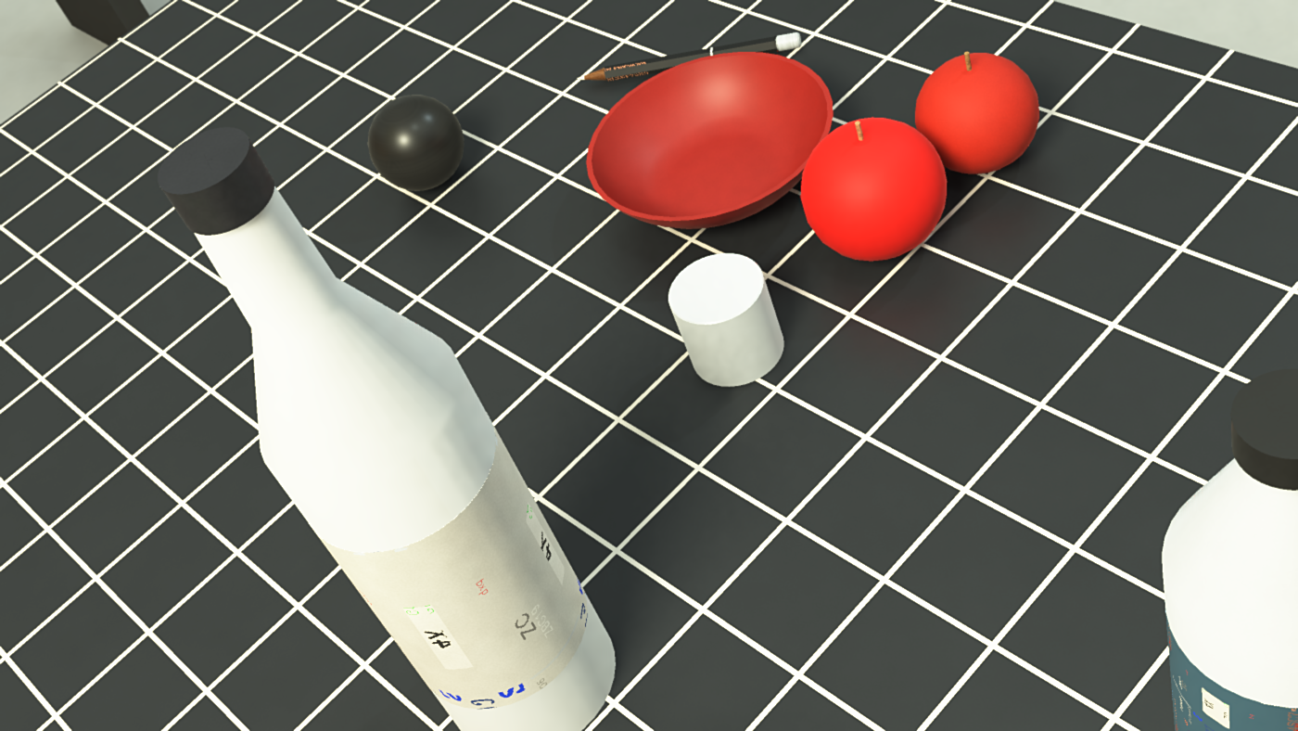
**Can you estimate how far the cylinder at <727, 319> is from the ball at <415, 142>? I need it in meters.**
About 0.264 meters

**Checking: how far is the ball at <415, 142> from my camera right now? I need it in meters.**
About 0.896 meters

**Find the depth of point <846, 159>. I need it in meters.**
About 0.749 meters

